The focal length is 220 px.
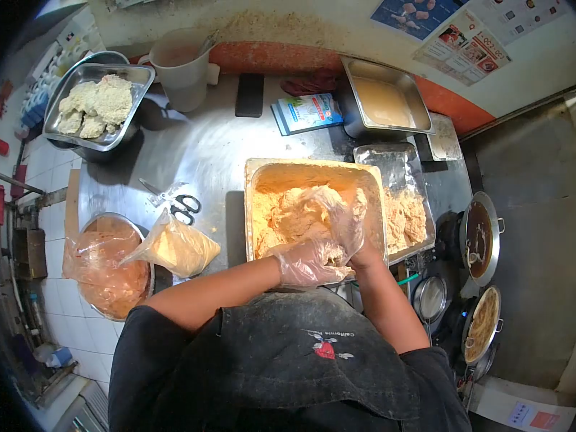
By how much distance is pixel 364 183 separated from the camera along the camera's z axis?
1.772 feet

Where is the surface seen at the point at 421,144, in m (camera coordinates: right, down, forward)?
(0.653, -0.362, 0.908)

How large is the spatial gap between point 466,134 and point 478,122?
0.456ft

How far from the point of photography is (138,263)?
40.8 cm

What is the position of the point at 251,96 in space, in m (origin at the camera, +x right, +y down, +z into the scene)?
(-0.116, -0.356, 0.587)

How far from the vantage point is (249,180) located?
0.42 m

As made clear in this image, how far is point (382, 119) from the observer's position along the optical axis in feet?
2.04

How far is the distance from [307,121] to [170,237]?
481mm

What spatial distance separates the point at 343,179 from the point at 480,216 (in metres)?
0.88

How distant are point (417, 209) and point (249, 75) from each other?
2.311 feet

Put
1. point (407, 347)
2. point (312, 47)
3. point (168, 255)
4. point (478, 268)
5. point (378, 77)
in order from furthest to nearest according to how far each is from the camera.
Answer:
1. point (478, 268)
2. point (378, 77)
3. point (312, 47)
4. point (168, 255)
5. point (407, 347)

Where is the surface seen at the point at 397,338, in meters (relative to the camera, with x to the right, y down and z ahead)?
(0.190, 0.219, 0.313)

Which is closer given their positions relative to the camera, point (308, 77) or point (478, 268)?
point (308, 77)

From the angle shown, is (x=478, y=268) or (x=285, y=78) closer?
(x=285, y=78)

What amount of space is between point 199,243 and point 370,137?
604 millimetres

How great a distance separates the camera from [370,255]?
375mm

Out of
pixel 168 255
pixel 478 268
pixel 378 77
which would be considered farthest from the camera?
pixel 478 268

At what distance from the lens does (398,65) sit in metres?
0.58

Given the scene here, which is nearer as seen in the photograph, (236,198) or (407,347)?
(407,347)

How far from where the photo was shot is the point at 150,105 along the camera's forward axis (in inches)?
20.31

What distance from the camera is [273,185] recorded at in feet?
1.80

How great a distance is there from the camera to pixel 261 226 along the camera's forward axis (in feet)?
1.80

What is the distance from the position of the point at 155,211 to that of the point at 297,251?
0.39 metres
